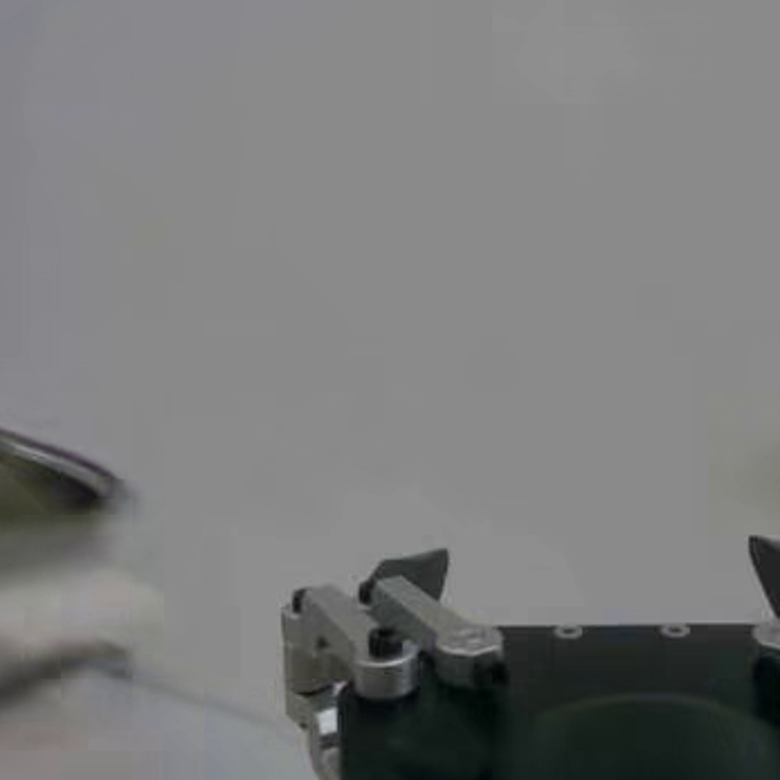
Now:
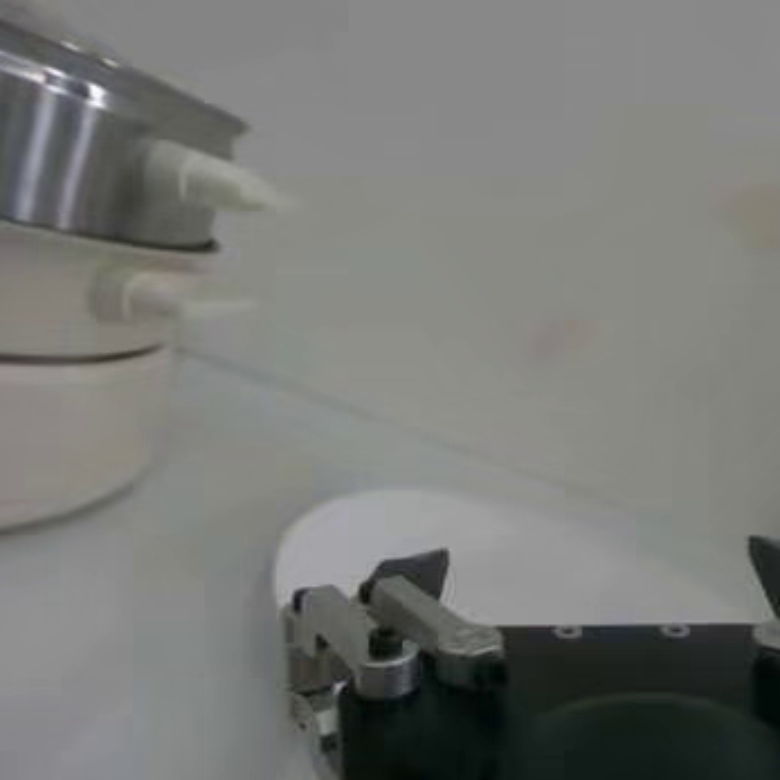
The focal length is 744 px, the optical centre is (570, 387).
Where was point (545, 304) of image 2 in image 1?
[550, 596]
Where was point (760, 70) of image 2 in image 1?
[766, 314]
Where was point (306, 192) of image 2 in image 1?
[285, 492]
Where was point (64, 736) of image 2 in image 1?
out of view
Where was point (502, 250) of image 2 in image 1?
[497, 539]
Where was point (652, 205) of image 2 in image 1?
[663, 472]
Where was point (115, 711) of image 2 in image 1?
out of view
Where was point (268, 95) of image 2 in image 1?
[247, 395]
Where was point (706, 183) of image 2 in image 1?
[722, 441]
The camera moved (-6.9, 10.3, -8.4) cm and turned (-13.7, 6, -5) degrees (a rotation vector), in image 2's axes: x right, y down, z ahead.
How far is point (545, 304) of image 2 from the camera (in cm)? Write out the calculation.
Same point in image 1: (550, 596)
Lens distortion: small
Without the rotation = (550, 596) rotated by (13.7, -6, 5) degrees = (463, 408)
Parallax in y = 408 - 304 = 104 px
Pixels from centre = 408 - 387 = 21 px
Depth = (focal length · move down - pixels from centre · move ahead) / parallax = (744 · 10.3 - 21 · (-8.4)) / 104 = (7663.2 - (-176.4)) / 104 = 7839.6 / 104 = 75.4 cm
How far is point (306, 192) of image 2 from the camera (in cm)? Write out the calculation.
Same point in image 1: (285, 492)
Lens distortion: small
Without the rotation = (285, 492) rotated by (13.7, -6, 5) degrees = (191, 284)
Parallax in x = 191 - 306 = -115 px
Pixels from centre = 191 - 570 = -379 px
Depth = (focal length · move right - pixels from centre · move ahead) / parallax = (744 · (-6.9) - (-379) · (-8.4)) / (-115) = (-5133.6 - 3183.6) / (-115) = -8317.2 / (-115) = 72.3 cm
